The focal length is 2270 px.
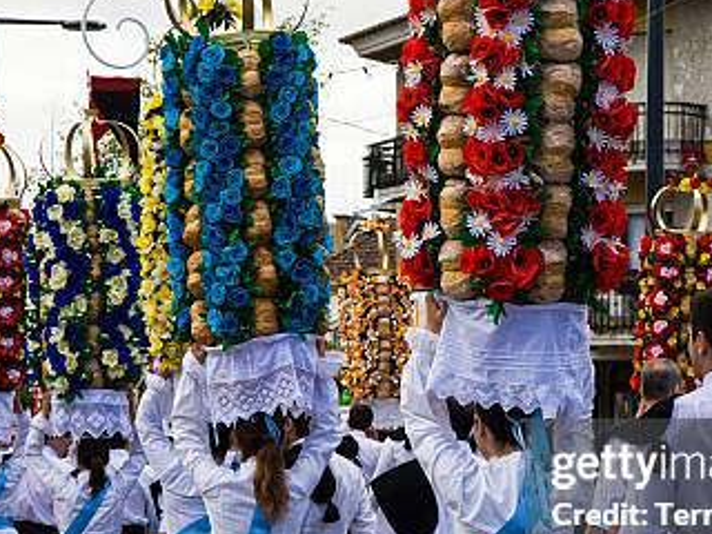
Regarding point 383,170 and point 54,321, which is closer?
point 54,321

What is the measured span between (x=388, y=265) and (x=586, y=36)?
16.8 m

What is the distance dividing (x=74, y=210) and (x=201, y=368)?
173 inches

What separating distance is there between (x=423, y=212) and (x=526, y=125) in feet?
1.69

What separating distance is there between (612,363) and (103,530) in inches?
1076

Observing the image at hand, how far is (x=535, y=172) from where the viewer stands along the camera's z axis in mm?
8518

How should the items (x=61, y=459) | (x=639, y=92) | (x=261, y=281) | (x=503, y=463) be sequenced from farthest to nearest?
(x=639, y=92), (x=61, y=459), (x=261, y=281), (x=503, y=463)

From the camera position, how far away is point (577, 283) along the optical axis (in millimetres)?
8588

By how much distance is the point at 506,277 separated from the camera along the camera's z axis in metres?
8.20

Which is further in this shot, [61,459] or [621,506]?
[61,459]

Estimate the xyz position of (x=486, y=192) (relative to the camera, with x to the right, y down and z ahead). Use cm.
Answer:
(48, -27, 832)

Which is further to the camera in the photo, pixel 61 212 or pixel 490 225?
pixel 61 212

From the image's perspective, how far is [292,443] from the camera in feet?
34.4

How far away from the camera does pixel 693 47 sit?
39.2 meters

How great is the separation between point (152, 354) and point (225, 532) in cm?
239

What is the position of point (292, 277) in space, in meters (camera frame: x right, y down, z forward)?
(-0.30, 0.05, 10.86)

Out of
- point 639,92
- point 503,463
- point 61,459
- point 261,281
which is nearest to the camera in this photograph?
point 503,463

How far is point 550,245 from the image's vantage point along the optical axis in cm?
842

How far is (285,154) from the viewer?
11030 millimetres

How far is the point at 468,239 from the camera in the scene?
8320 millimetres

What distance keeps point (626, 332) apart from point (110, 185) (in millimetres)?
25120

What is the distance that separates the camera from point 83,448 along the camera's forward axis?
14.0m

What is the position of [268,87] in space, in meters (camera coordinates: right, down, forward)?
(-0.43, -0.87, 11.08)
